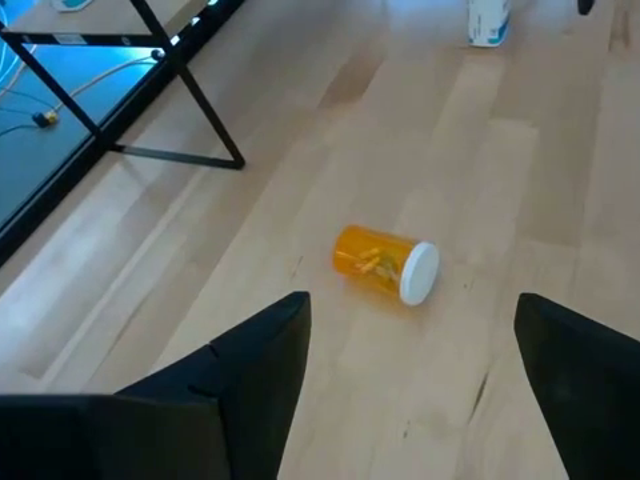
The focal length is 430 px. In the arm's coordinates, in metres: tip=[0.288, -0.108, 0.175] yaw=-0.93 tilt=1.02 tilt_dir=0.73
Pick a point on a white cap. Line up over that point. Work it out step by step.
White cap: at (424, 259)
Going straight down, the gripper lands at: (438, 468)
Offset right in the image ≈ 0.003 m
Offset up in the image ≈ 0.124 m
Image right, in the arm's axes = (cos(yaw), sin(yaw)) = (cos(-0.93), sin(-0.93)) = (0.598, -0.802)
Image up, in the arm's axes = (-sin(yaw), cos(yaw)) = (0.802, 0.598)
Move = offset right × image right + offset up × image up = 0.003 × (0.598, -0.802) + 0.124 × (0.802, 0.598) = (0.101, 0.072) m
Target = tip + move = (0.288, -0.108) + (0.101, 0.072) = (0.389, -0.036) m
Distance to move = √(0.101² + 0.072²) = 0.124 m
Lined up before moving (within 0.02 m)? 0.124 ≥ 0.02, so no
